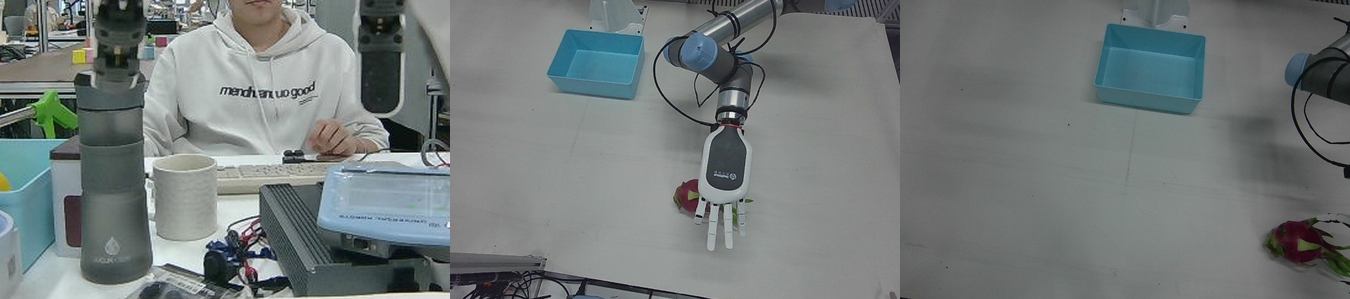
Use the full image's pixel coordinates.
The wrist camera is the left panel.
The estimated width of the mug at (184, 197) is 81 millimetres.
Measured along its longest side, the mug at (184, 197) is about 119 millimetres.
